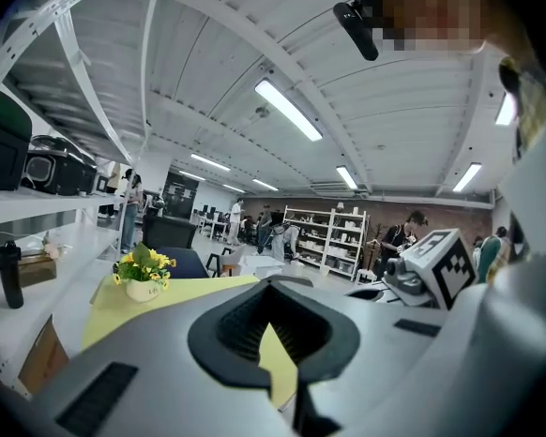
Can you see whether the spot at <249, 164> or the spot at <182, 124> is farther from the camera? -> the spot at <249, 164>
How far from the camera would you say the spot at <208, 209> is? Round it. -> about 16 feet
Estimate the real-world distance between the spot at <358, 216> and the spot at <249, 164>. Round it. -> about 12 feet
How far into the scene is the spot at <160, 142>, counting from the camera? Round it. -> about 11 feet
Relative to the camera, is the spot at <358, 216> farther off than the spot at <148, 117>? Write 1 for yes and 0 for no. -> 1
